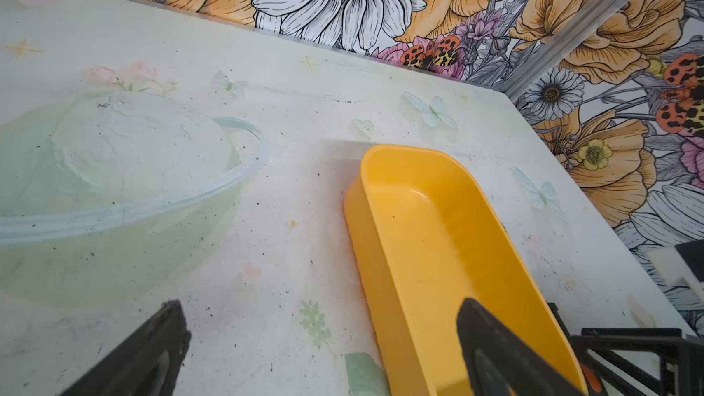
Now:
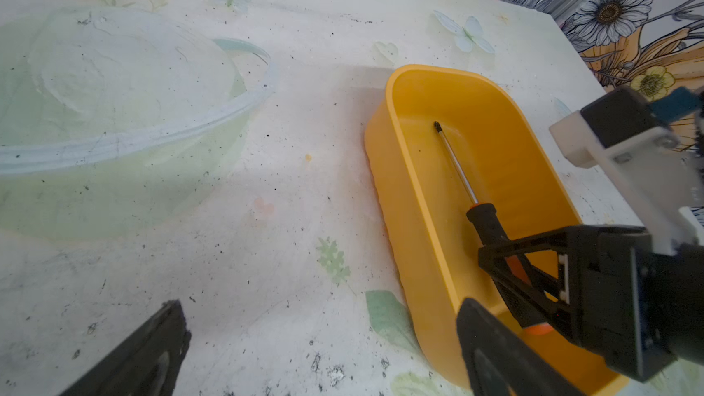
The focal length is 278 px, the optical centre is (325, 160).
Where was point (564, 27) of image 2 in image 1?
[517, 104]
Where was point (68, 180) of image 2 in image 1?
[76, 247]
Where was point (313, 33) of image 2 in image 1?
[300, 113]
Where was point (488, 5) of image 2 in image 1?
[451, 86]
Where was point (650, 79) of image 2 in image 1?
[592, 150]
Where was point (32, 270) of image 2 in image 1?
[34, 336]
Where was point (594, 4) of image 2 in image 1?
[539, 86]
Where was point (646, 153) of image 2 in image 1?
moved
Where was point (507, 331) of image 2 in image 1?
on the gripper
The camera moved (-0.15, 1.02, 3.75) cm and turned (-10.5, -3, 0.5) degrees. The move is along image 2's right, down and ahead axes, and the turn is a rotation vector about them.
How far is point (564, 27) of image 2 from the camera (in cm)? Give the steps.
Same point in image 1: (517, 104)
Lens distortion: small, but non-square pixels can throw off triangulation
Depth by eye ≈ 67.7 cm
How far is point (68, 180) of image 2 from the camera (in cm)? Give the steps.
Same point in image 1: (76, 247)
Lens distortion: small
Corrected for the turn = (76, 247) rotated by (10.5, 3, -0.5) degrees = (110, 193)
Shift in x = 110 - 68 = 42 px
Pixels from centre = 110 - 325 = -215 px
Depth = (focal length × move right - pixels from centre × move ahead) / shift = (278 × (-0.15) - (-215) × 3.75) / 42 = (-41.7 - (-806.25)) / 42 = 764.55 / 42 = 18.2 cm
